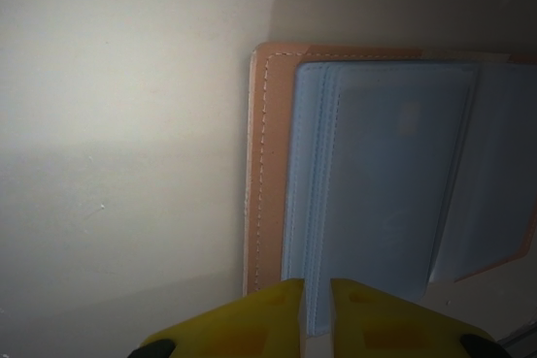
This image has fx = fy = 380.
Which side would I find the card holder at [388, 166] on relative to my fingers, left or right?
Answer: Right.
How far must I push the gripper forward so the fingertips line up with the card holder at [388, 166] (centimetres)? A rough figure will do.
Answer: Roughly 4 cm.
